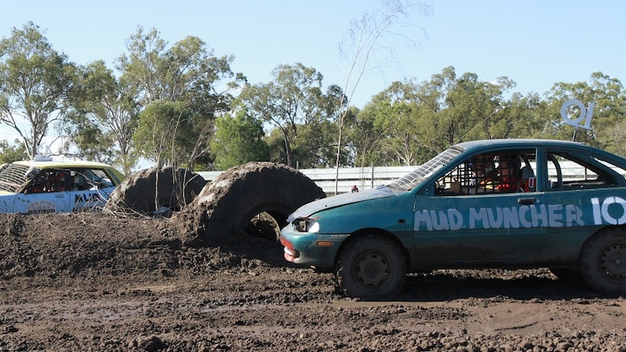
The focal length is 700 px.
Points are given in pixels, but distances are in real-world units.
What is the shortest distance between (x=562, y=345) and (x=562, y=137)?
1658 inches

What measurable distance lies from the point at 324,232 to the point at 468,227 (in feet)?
4.95

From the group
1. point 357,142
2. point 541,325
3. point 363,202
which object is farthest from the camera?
point 357,142

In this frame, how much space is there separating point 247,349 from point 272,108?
156ft

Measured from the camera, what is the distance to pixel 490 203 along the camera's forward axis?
7.42m

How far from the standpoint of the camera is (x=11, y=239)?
378 inches

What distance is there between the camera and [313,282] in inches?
331

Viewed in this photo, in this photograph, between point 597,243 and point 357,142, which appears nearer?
point 597,243

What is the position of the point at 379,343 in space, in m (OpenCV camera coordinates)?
(0.53, 1.33, 5.60)

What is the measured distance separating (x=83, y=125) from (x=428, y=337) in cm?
5264

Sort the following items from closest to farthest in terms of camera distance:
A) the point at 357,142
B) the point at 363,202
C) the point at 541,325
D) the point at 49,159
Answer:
the point at 541,325, the point at 363,202, the point at 49,159, the point at 357,142

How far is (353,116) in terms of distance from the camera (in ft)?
169

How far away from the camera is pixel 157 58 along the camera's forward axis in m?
62.6

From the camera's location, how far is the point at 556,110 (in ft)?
157

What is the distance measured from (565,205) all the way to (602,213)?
0.39 metres

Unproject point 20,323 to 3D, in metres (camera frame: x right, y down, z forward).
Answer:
(-2.71, 1.37, 6.48)

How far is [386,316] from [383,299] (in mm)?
800

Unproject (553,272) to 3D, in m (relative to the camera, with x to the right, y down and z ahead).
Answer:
(2.85, 1.14, 8.33)

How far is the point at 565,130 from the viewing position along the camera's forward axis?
46.4 meters

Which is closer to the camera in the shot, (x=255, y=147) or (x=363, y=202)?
(x=363, y=202)

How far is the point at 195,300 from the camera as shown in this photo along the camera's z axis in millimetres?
7485

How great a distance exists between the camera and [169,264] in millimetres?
9302

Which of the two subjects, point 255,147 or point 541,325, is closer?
point 541,325
